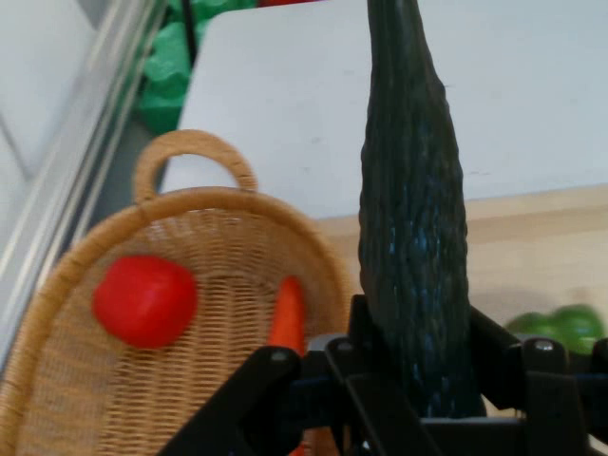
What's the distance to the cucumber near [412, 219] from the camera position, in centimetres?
14.4 centimetres

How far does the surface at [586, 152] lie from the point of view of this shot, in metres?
0.536 metres

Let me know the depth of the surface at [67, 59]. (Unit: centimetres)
72.4 centimetres

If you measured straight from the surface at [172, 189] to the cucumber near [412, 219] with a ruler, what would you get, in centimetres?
50.5 centimetres

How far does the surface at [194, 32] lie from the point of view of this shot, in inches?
33.8 inches

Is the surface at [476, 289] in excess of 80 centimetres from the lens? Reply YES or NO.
NO

